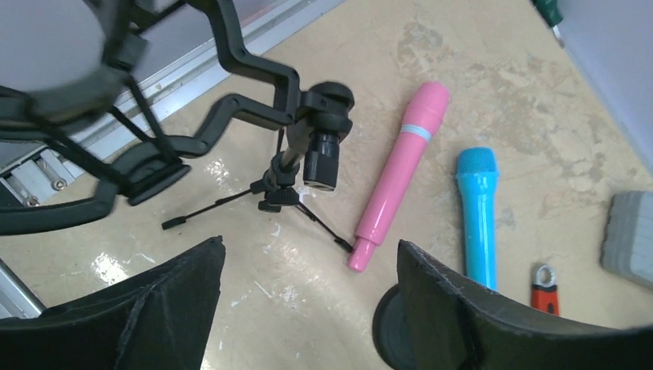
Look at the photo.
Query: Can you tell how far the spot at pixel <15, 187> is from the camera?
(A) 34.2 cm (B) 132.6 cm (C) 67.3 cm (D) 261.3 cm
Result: A
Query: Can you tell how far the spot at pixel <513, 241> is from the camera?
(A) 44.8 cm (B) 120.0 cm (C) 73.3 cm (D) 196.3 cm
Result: A
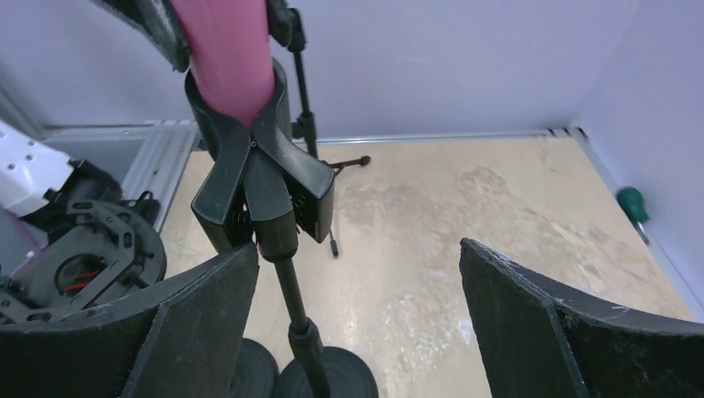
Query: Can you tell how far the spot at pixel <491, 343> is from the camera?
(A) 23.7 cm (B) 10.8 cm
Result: B
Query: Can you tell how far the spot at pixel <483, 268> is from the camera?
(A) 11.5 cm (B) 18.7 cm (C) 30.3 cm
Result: A
